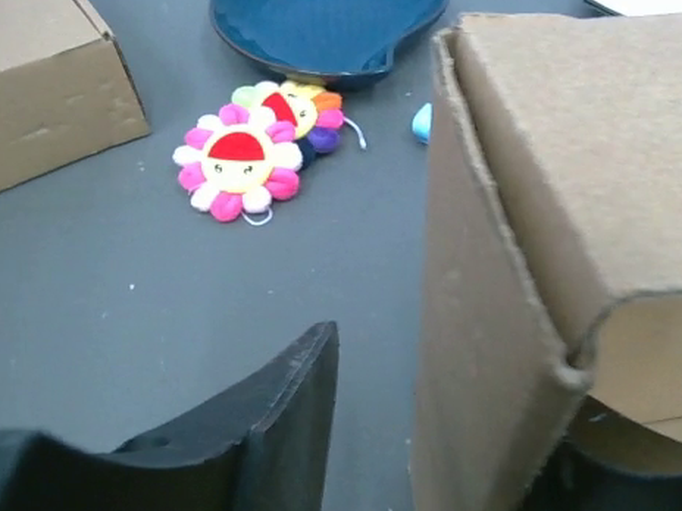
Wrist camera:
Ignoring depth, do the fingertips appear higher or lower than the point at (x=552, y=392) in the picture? higher
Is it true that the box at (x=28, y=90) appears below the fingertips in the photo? no
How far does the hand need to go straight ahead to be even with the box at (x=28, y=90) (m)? roughly 0.170 m
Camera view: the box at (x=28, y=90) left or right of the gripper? left
